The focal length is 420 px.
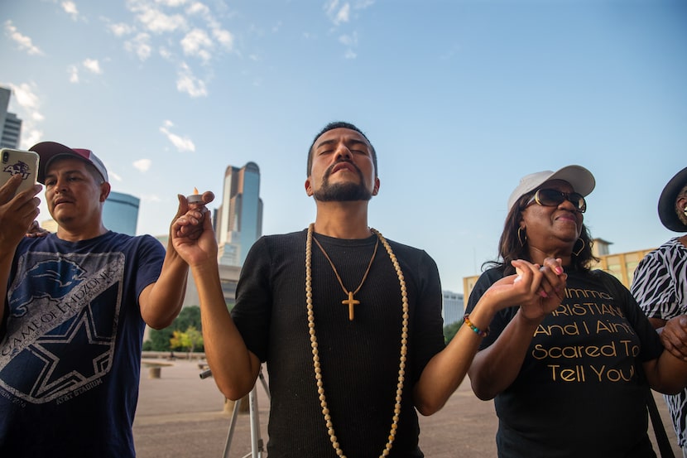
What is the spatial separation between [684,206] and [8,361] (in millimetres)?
4240

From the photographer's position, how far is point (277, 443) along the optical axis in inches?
61.1

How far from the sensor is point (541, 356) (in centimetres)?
211

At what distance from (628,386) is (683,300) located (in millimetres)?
1055

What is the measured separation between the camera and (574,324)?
2.14 meters

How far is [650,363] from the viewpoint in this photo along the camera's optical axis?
224cm

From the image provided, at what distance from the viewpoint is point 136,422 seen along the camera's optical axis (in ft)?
26.2

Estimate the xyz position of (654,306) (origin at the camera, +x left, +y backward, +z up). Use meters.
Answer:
(-2.01, -2.75, -0.50)

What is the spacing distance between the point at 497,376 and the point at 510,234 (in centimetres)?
103

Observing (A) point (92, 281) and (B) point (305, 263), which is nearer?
(B) point (305, 263)

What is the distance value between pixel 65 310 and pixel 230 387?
1.13 m

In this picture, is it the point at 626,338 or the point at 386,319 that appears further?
the point at 626,338

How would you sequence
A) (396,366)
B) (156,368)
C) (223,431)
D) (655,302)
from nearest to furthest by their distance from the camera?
(396,366), (655,302), (223,431), (156,368)

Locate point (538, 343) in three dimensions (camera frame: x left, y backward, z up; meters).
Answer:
(-0.98, -2.14, -0.58)

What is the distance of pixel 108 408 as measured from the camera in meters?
1.98

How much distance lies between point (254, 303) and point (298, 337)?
0.24 meters

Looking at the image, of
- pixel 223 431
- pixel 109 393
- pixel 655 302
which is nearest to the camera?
pixel 109 393

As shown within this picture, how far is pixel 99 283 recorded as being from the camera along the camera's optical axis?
87.9 inches

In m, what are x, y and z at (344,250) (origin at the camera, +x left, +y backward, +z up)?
(-0.01, -1.93, -0.10)

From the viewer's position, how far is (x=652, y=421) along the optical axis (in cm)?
226

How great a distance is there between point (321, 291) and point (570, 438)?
1.33 m

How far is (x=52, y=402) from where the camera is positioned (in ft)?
6.23

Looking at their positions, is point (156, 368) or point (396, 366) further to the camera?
point (156, 368)
